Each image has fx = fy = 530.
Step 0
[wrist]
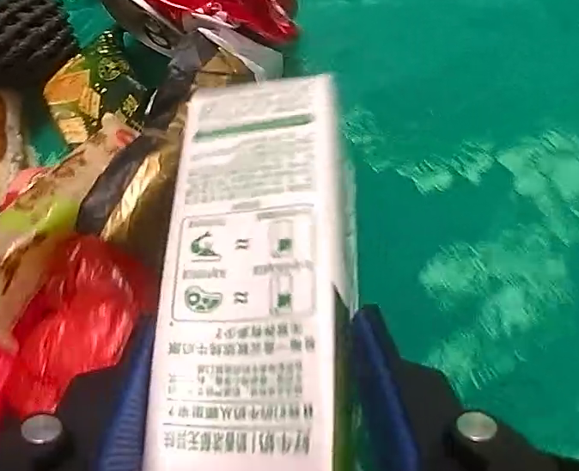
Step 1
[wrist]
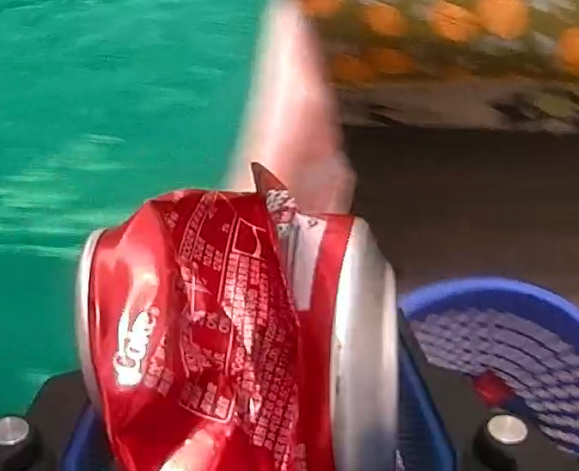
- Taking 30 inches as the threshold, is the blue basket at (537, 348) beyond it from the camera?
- no
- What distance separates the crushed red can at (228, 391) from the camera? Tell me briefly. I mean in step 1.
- 3.2 inches or so.
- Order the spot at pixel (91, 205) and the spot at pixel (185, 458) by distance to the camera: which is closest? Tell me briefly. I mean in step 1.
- Looks like the spot at pixel (185, 458).
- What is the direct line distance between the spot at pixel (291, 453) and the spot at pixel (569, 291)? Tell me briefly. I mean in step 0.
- 4.0 inches
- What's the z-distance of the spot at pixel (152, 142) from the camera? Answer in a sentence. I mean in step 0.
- I'd estimate 5.9 inches.
